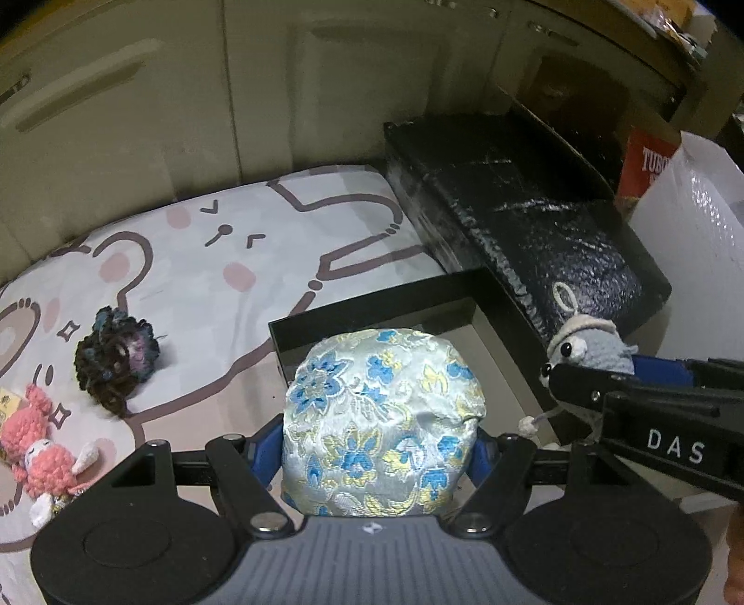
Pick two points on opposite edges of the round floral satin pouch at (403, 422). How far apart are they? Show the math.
True span ≈ 6.8 cm
Edge pixels: (284, 419), (477, 425)
Span in the image = √((477 − 284)² + (425 − 419)²) = 193 px
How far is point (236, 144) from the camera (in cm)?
35.7
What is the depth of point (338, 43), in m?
0.280
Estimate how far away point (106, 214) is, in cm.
33.8
